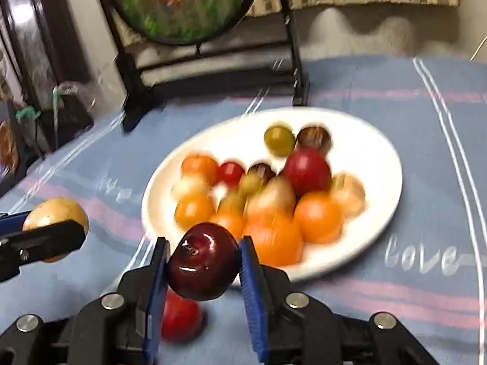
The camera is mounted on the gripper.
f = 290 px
Question: Would the white plate located at (359, 151) be right of centre in a horizontally flipped copy of this image?
[A] no
[B] yes
Answer: A

Question: After a horizontal flip (left swapped with right), which half of the image would the part of the white plate located at (359, 151) be in, right or left?
[A] left
[B] right
Answer: A

